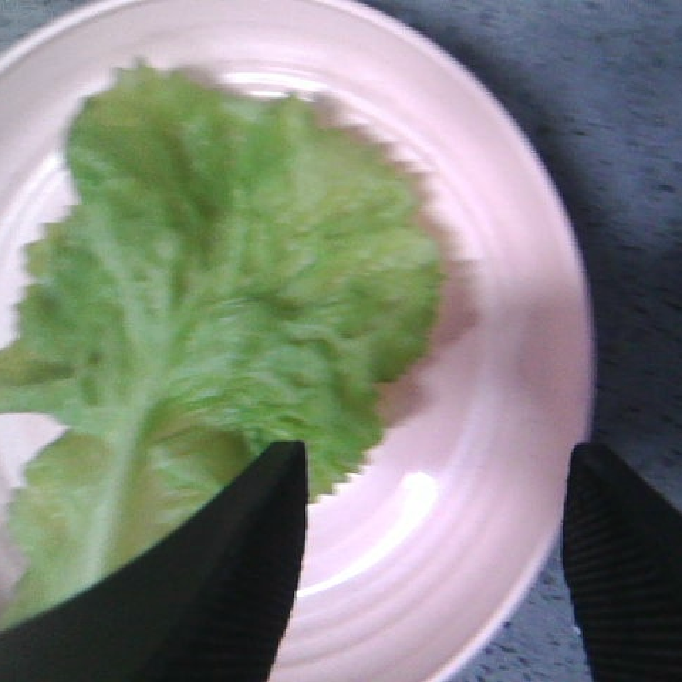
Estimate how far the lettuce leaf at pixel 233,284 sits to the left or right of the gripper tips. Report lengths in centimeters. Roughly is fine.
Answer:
5 left
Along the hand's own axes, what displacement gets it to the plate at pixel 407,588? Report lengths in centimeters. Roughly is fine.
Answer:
1 left, 7 down and 5 forward
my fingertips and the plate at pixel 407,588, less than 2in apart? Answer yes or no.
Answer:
no
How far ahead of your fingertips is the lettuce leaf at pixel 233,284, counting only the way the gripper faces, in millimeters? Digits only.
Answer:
81
